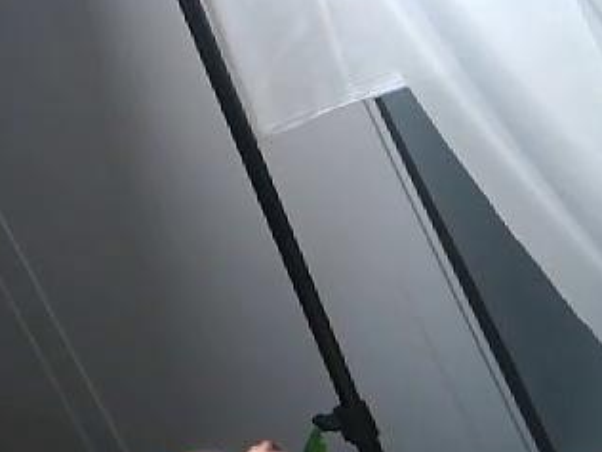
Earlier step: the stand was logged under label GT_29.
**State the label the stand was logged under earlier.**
GT_29

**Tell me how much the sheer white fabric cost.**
I can't tell its price from a photo.

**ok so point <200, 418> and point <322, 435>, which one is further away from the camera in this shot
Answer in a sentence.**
Of point <200, 418> and point <322, 435>, the one farther from the camera is point <200, 418>.

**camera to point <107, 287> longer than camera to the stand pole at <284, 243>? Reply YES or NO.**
YES

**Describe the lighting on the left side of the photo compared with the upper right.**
Darker on the left

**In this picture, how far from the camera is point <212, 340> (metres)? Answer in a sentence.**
From the viewpoint of this photo, point <212, 340> is 1.29 metres away.

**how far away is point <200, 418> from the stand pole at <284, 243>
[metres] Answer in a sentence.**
The stand pole at <284, 243> and point <200, 418> sit about 0.57 metres from each other.

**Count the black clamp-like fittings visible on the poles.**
One

